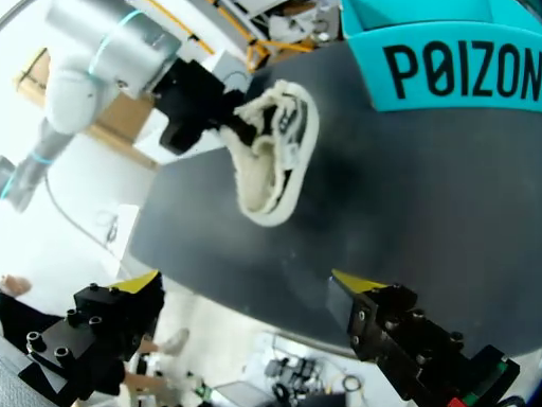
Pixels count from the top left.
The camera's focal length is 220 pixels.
Q: whether point [76, 198] is farther from the viewer than point [224, 183]
(A) Yes
(B) No
A: (A)
Q: For this image, is point [266, 4] less than 4000 millimetres away from the camera?
(A) Yes
(B) No
A: (A)
Q: Between point [230, 11] and point [75, 176], what's the distance?
(A) 3725 millimetres
(B) 2273 millimetres
(C) 847 millimetres
(D) 1387 millimetres
A: (B)
Q: Estimate depth: point [271, 40].
(A) 441 millimetres
(B) 201 millimetres
(C) 2126 millimetres
(D) 969 millimetres
A: (C)
